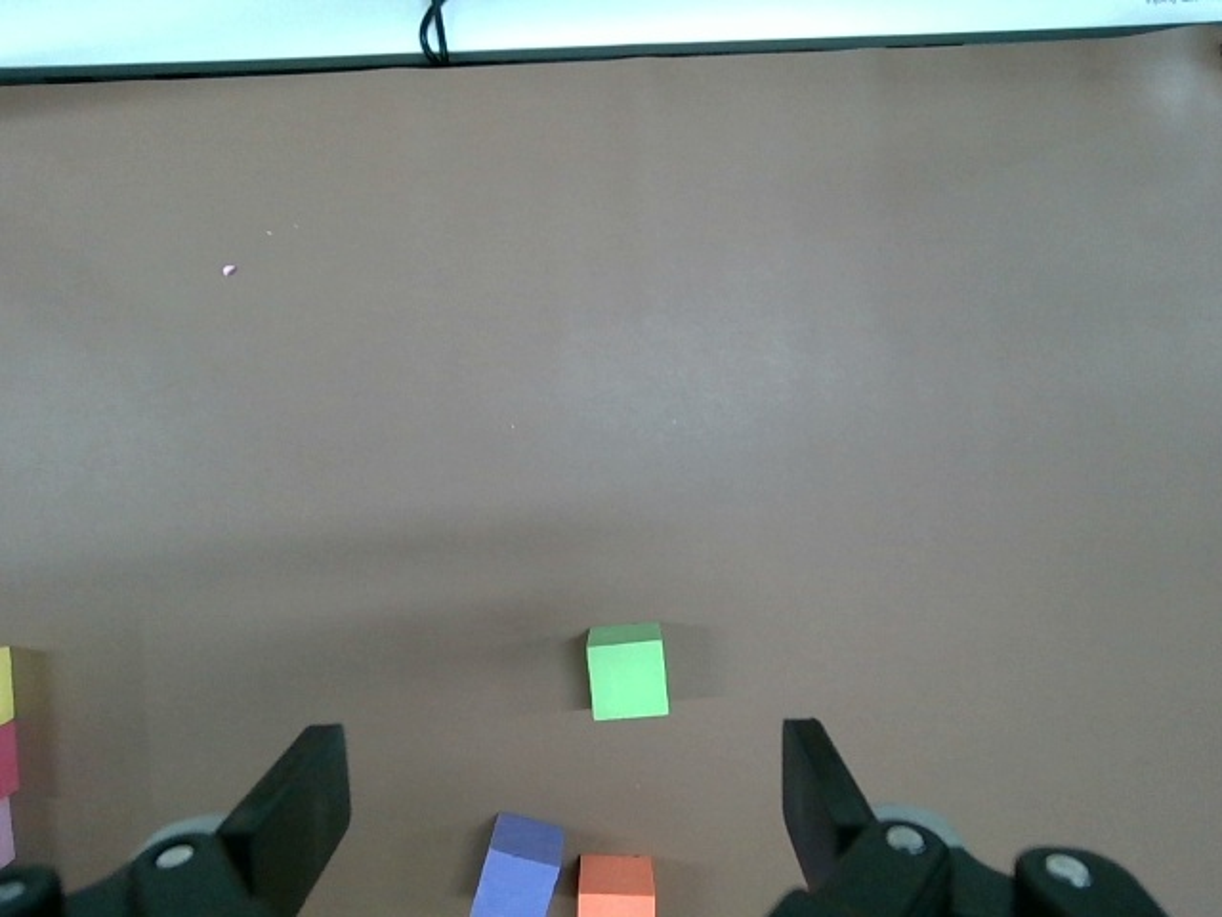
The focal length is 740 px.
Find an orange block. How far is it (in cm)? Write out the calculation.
Pixel: (613, 883)
Endpoints: (579, 885), (653, 885)
Span in pixels = 653 - 579 = 74 px
True span ≈ 6.1 cm
Depth = focal length · true span / span in pixels = 740 · 6.1 / 74 = 61.0 cm
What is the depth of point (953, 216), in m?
0.634
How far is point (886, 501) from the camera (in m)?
0.638
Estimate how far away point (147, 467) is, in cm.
61.9
